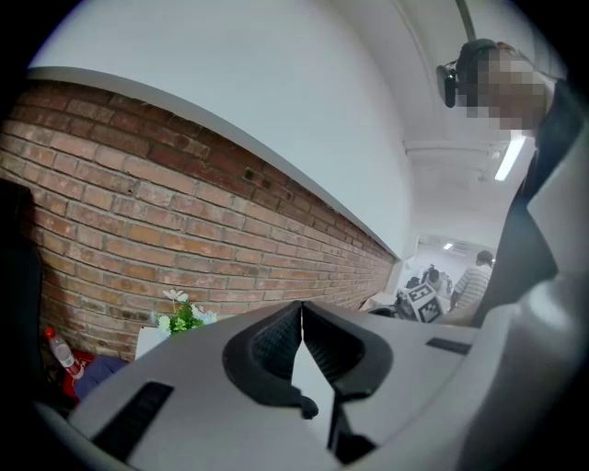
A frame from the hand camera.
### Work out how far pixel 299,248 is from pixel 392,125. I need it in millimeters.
approximately 1605 mm

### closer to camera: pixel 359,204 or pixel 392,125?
pixel 359,204

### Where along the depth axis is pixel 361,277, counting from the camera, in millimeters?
approximately 1372 mm

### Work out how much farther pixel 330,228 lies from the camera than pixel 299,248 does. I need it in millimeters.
approximately 140 mm

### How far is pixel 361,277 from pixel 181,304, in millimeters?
approximately 1499 mm

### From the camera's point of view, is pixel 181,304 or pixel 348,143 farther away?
pixel 348,143

